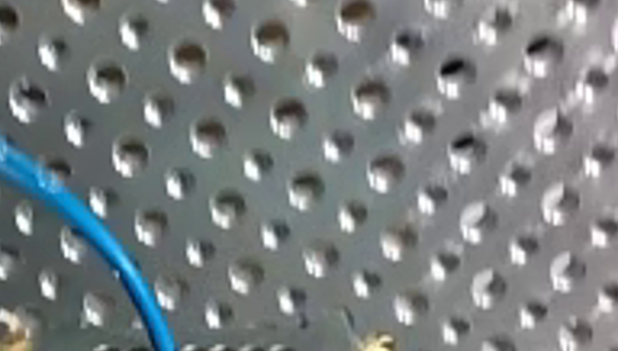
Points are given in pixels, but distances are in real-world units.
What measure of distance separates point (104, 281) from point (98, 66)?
5.7cm

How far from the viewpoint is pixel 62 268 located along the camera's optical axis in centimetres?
24.6

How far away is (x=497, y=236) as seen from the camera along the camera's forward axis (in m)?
0.256

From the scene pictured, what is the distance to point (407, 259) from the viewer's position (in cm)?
25.5

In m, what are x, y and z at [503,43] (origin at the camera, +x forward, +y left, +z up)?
(0.237, -0.045, 0.030)

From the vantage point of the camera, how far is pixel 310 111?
9.37 inches

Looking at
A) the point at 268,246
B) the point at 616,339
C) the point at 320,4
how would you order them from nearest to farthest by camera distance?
the point at 320,4
the point at 268,246
the point at 616,339

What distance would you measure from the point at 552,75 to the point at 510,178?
2.8 centimetres

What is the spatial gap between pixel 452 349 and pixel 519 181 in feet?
0.162

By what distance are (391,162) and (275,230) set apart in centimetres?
3.4

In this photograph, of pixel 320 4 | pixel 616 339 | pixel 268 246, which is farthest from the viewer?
pixel 616 339

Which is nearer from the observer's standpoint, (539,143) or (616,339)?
(539,143)

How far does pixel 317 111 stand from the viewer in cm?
23.8

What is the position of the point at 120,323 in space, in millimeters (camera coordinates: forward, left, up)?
(254, 50, -40)

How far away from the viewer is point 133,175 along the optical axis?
239 millimetres

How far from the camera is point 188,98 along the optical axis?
233 millimetres

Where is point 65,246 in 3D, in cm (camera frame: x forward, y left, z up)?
(24.5, 6.3, -1.8)

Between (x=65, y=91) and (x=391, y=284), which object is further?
(x=391, y=284)

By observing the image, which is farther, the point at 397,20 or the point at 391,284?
the point at 391,284

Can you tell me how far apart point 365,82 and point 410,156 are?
0.071 ft

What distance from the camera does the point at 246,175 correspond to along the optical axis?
24.2 cm

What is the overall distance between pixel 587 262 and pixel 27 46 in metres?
0.152

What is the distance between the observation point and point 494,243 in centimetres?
25.6
